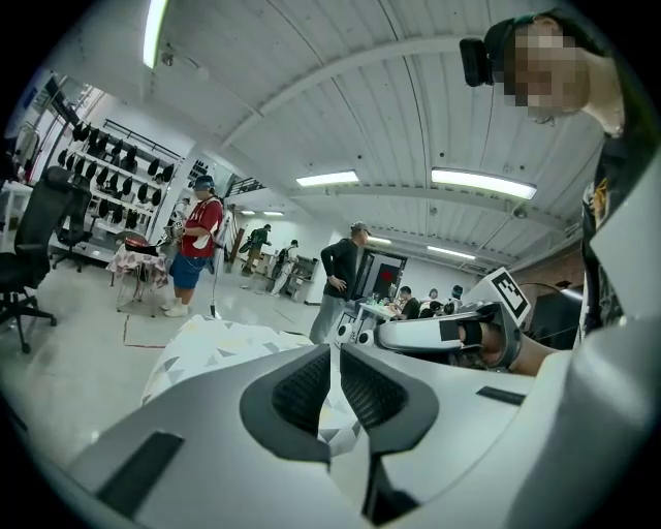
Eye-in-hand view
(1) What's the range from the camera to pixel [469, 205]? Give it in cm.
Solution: 181.0 centimeters, roughly.
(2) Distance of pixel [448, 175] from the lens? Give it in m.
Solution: Its depth is about 1.357 meters.
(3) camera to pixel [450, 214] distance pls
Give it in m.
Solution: The camera is 2.533 meters from pixel [450, 214].
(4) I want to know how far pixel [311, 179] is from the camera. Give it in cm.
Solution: The camera is 244.7 centimeters from pixel [311, 179].
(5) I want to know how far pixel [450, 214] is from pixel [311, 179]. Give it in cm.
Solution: Looks like 269.8 centimeters.
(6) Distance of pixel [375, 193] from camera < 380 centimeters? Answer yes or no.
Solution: Yes.
